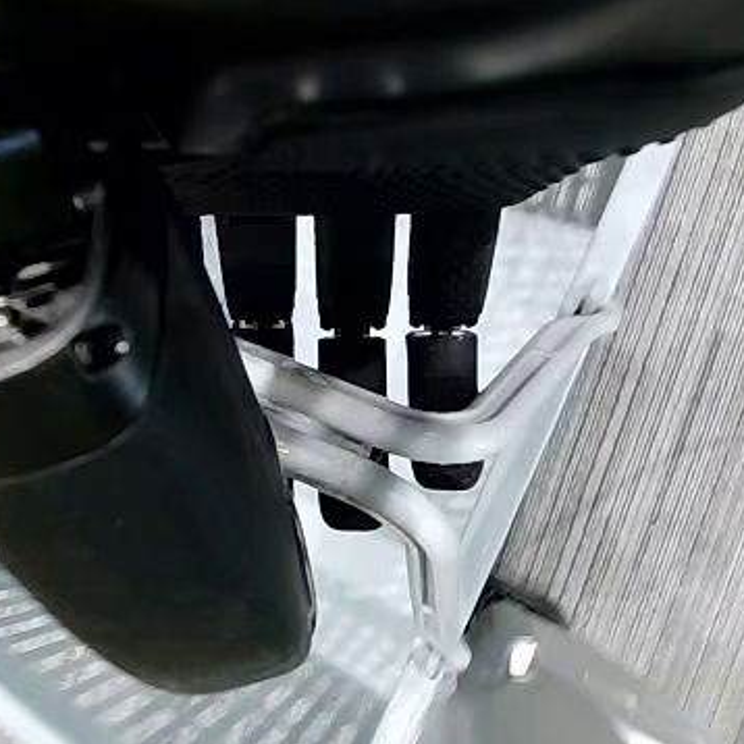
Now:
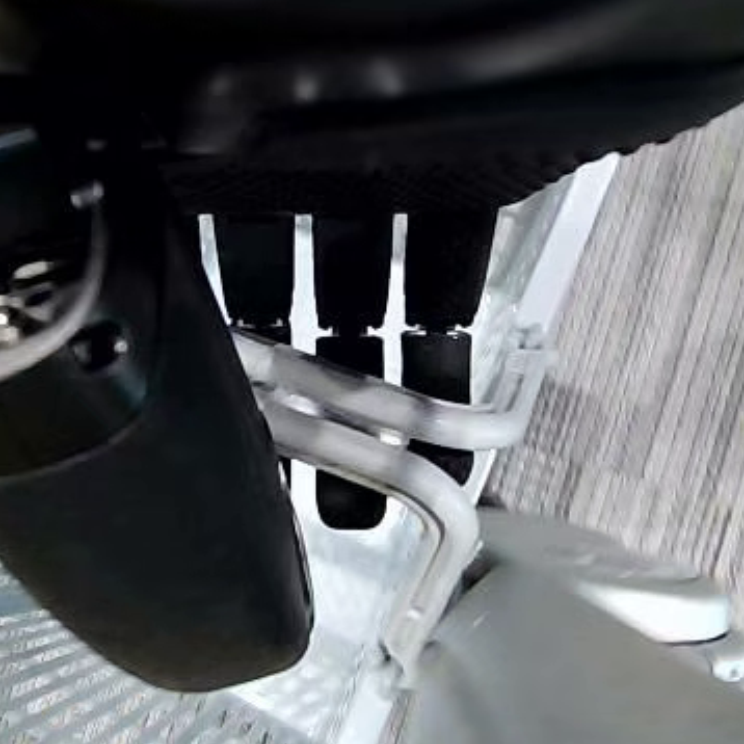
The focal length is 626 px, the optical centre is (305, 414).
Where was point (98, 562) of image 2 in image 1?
on the gripper
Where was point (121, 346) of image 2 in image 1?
on the gripper
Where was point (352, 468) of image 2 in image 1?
moved
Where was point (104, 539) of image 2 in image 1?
on the gripper
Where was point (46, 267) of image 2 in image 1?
on the gripper
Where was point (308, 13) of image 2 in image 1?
on the gripper
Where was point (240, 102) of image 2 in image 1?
on the gripper
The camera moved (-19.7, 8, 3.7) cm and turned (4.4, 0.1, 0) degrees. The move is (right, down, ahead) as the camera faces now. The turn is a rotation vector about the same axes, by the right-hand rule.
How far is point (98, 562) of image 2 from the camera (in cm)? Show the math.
In image 1: it moves with the camera, so can't triangulate
Estimated depth ≈ 6.4 cm
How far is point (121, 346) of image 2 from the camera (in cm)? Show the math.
In image 1: it moves with the camera, so can't triangulate
Estimated depth ≈ 5.2 cm
